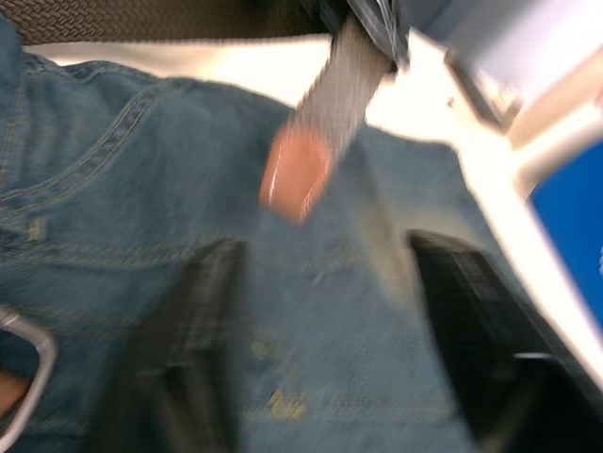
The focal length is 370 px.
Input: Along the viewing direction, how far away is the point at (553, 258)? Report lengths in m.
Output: about 0.426 m
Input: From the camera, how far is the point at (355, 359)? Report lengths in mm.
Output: about 214 mm
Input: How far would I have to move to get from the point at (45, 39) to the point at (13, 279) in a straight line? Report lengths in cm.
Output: about 14.5 cm
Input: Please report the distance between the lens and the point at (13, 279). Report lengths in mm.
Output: about 145 mm
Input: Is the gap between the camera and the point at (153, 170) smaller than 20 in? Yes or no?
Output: yes
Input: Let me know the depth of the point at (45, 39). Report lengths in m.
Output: about 0.208 m
